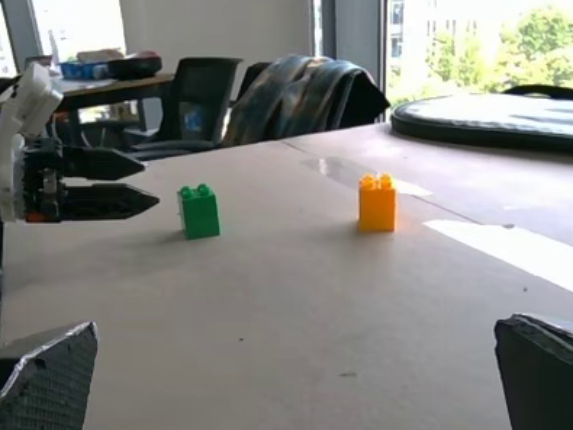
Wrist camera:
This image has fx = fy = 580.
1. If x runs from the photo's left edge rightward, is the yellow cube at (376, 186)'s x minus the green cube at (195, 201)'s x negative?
no
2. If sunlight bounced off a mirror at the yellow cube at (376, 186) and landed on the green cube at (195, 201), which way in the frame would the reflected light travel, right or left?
left
